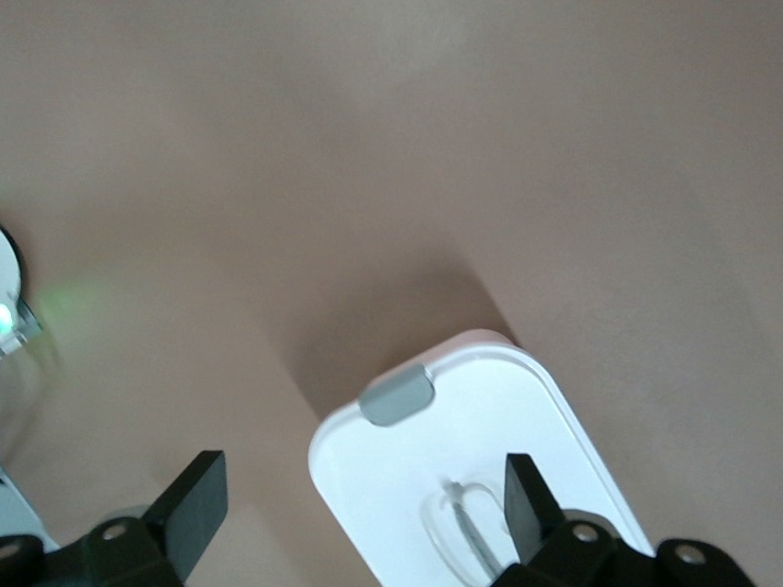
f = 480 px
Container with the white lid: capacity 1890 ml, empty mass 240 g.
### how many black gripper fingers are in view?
two

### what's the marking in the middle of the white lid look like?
a curved, loop-like outline

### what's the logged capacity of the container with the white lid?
Its capacity is 1890 ml.

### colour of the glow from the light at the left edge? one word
Green

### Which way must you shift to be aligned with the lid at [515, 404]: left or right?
Right.

